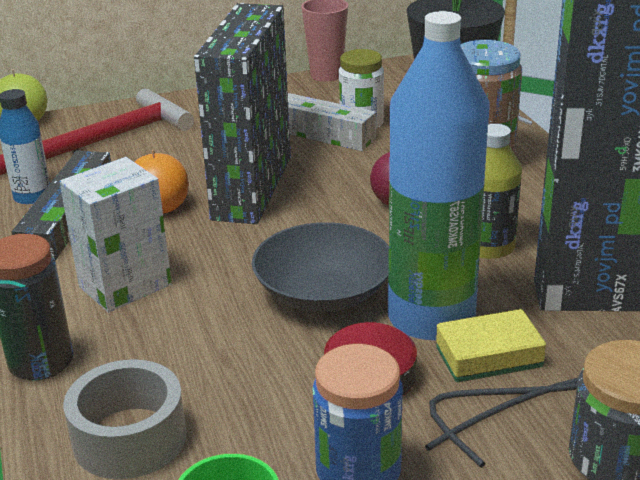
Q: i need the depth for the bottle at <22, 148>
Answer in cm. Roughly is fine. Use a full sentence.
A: The z-distance from the camera to the bottle at <22, 148> is 121 cm.
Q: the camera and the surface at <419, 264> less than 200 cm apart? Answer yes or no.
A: yes
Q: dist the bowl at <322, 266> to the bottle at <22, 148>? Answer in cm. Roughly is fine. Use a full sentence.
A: The 3D distance between the bowl at <322, 266> and the bottle at <22, 148> comes to 39 cm.
